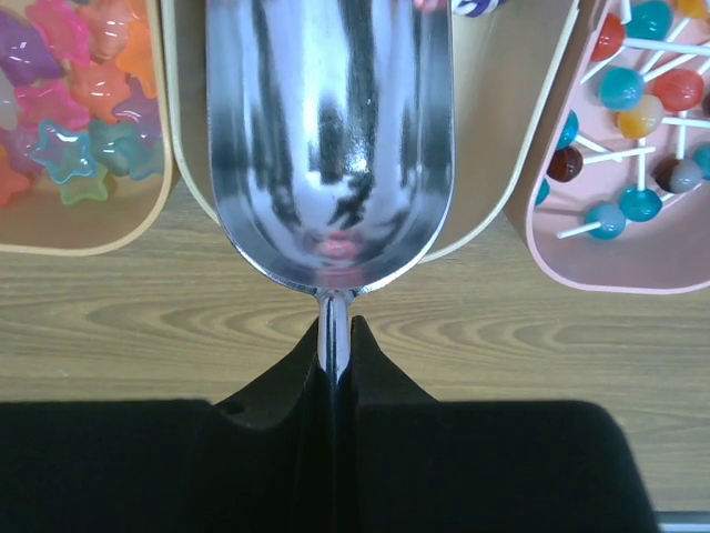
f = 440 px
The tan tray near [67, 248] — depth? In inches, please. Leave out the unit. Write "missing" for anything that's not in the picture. 5.4
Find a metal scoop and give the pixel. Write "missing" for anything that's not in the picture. [330, 133]
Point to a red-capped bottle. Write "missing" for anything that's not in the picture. missing
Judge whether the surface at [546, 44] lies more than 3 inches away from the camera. Yep.
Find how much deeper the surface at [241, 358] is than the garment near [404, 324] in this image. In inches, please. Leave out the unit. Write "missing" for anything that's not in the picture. missing
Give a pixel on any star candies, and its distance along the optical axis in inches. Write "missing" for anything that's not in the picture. [78, 111], 5.7 inches
